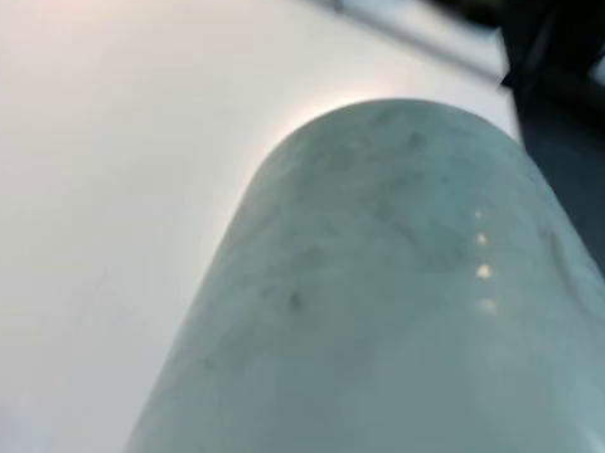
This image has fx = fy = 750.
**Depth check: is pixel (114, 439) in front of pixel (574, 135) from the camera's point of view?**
Yes

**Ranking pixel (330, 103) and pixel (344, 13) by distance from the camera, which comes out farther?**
pixel (344, 13)

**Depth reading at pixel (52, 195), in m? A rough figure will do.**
0.51

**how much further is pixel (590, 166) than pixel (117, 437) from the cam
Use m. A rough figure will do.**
2.30

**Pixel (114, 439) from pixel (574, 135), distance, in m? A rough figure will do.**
2.75

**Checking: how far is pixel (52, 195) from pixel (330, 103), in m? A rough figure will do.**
0.34

